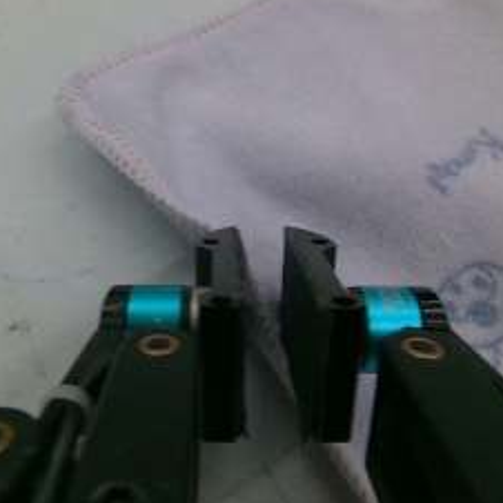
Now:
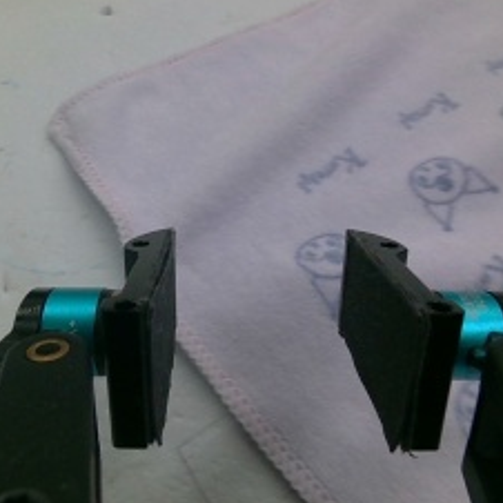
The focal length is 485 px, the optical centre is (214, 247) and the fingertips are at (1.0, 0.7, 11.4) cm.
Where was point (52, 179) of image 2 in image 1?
[35, 155]
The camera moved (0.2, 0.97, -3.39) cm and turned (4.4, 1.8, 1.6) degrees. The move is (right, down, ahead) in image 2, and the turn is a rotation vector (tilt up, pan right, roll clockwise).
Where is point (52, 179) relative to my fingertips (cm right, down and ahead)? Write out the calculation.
In image 1: (35, 155)
Lens distortion: small
Corrected for the turn = (35, 155) rotated by (-4.4, -1.8, -1.6) degrees = (18, 197)
Parallax in x = 18 − 52 = -34 px
Pixels from centre = 18 − 214 = -196 px
Depth = (focal length × move right − pixels from centre × move ahead) / parallax = (485 × 0.2 − (-196) × (-3.39)) / (-34) = (97 − 664.44) / (-34) = -567.44 / (-34) = 16.7 cm
Right of the camera = (x − centre x) × depth / focal length = (52 − 214) × 16.7 / 485 = -5.6 cm
Down from the camera = (y − centre y) × depth / focal length = (179 − 247) × 16.7 / 485 = -2.3 cm
Offset = (right, down, depth) − fingertips = (-5.6, -2.3, 16.7) − (1.0, 0.7, 11.4) = (-6.6, -3.0, 5.3) cm
Would the fingertips close on that exact spot? no
